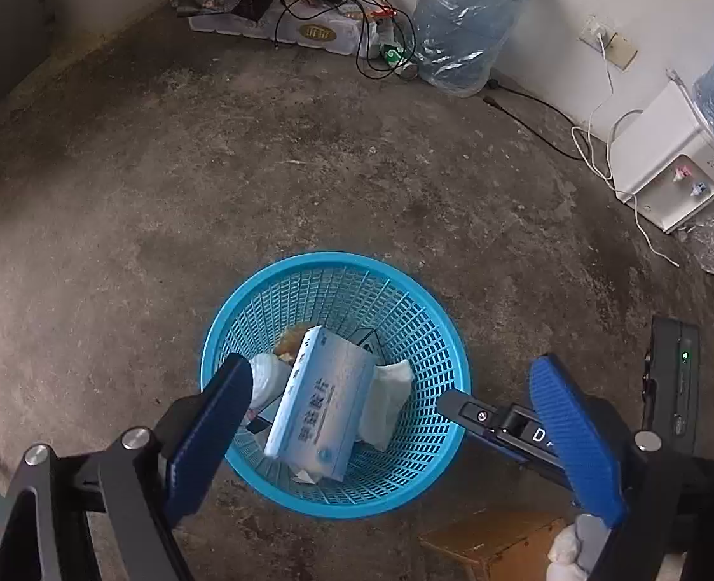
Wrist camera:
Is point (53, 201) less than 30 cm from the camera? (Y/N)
N.
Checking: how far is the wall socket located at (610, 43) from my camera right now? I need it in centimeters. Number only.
77.7
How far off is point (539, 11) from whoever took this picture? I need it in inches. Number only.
31.6
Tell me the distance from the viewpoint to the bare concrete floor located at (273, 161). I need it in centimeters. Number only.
68.8
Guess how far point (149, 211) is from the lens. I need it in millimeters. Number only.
588
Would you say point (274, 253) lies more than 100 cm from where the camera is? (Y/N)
N.
